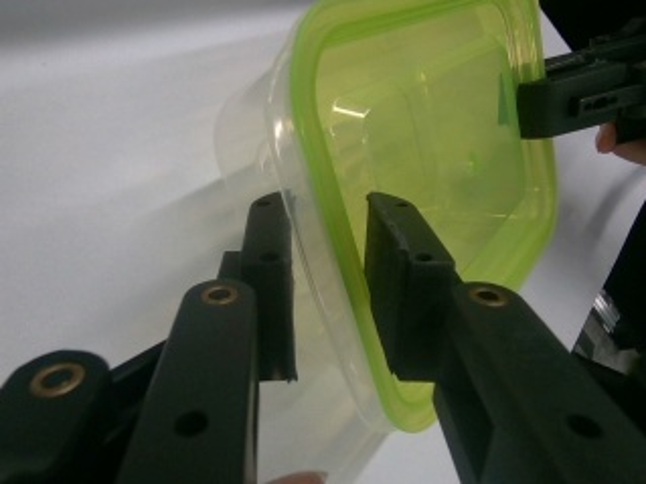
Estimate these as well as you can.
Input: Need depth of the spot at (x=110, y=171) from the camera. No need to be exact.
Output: about 14cm
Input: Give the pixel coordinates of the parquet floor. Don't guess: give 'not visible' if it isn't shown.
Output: not visible
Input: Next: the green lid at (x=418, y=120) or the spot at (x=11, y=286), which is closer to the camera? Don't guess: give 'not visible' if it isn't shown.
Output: the spot at (x=11, y=286)
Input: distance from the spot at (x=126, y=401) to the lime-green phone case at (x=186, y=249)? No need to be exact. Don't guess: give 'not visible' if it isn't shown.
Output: not visible
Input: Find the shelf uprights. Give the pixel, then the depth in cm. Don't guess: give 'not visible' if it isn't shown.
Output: not visible
